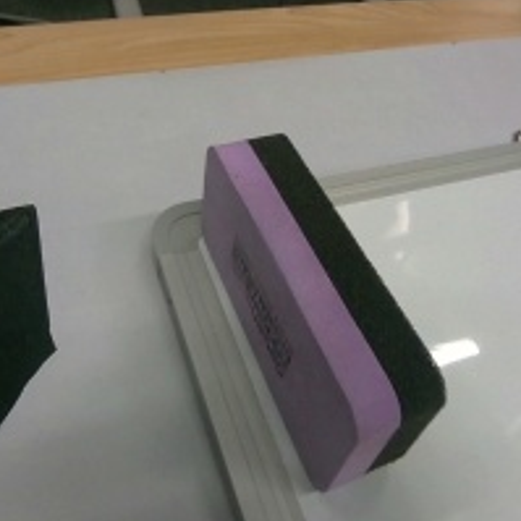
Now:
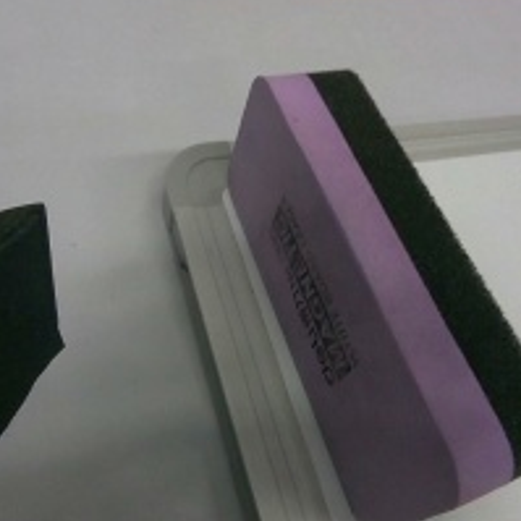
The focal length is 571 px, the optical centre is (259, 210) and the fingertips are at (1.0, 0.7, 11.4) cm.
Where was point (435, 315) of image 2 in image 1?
[341, 307]
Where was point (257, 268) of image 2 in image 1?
[228, 297]
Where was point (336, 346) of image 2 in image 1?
[280, 344]
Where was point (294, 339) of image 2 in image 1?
[256, 347]
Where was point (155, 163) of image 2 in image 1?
[146, 223]
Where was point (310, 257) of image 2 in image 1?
[256, 279]
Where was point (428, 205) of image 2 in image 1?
[339, 229]
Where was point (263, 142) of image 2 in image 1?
[218, 197]
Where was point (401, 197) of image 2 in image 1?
[318, 225]
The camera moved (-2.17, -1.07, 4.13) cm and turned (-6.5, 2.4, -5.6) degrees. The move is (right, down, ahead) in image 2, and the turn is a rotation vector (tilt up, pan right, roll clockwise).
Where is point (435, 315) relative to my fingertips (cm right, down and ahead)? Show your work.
Same point in image 1: (341, 307)
Lens distortion: small
Corrected for the turn = (341, 307) rotated by (6.5, -2.4, 5.6) degrees = (309, 247)
Parallax in x = 309 - 435 = -126 px
Pixels from centre = 309 - 259 = 50 px
Depth = (focal length × move right - pixels from centre × move ahead) / parallax = (571 × (-2.17) - 50 × 4.13) / (-126) = (-1239.07 - 206.5) / (-126) = -1445.57 / (-126) = 11.5 cm
Right of the camera = (x - centre x) × depth / focal length = (435 - 259) × 11.5 / 571 = 3.5 cm
Down from the camera = (y - centre y) × depth / focal length = (315 - 210) × 11.5 / 571 = 2.1 cm
From the fingertips = (right, down, depth) - fingertips = (3.5, 2.1, 11.5) - (1.0, 0.7, 11.4) = (2.5, 1.4, 0.1) cm
Is that point where the fingertips would close? maybe
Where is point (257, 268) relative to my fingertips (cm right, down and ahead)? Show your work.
Same point in image 1: (228, 297)
Lens distortion: small
Corrected for the turn = (228, 297) rotated by (6.5, -2.4, 5.6) degrees = (199, 227)
Parallax in x = 199 - 257 = -58 px
Pixels from centre = 199 - 259 = -60 px
Depth = (focal length × move right - pixels from centre × move ahead) / parallax = (571 × (-2.17) - (-60) × 4.13) / (-58) = (-1239.07 - (-247.8)) / (-58) = -991.27 / (-58) = 17.1 cm
Right of the camera = (x - centre x) × depth / focal length = (257 - 259) × 17.1 / 571 = -0.1 cm
Down from the camera = (y - centre y) × depth / focal length = (268 - 210) × 17.1 / 571 = 1.7 cm
From the fingertips = (right, down, depth) - fingertips = (-0.1, 1.7, 17.1) - (1.0, 0.7, 11.4) = (-1.1, 1.0, 5.7) cm
Is that point where the fingertips would close? no
